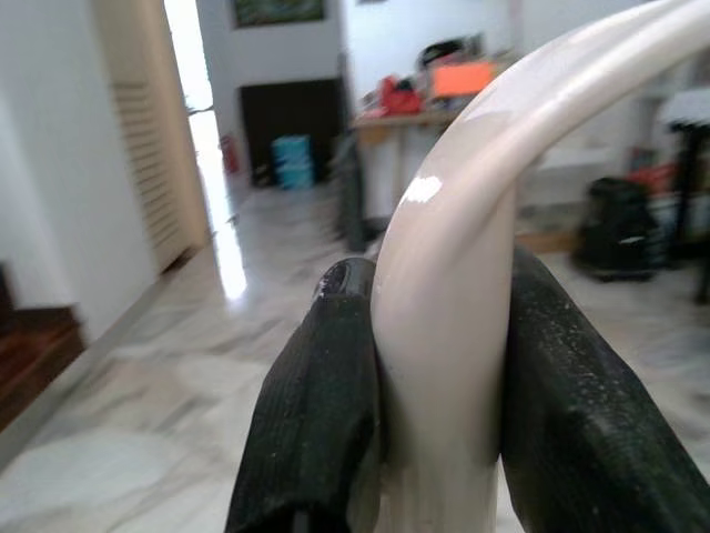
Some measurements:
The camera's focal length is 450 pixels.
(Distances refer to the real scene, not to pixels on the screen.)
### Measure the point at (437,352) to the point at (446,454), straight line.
1.9cm

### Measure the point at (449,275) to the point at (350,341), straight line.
1.7cm

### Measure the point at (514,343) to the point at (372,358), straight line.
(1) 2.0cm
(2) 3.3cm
(1) 2.0cm

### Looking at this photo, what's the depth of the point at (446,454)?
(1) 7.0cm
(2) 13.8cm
(1) 7.0cm

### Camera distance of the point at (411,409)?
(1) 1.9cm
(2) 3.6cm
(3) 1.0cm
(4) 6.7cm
(4) 6.7cm

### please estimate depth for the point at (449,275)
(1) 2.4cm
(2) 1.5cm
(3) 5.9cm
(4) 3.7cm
(3) 5.9cm

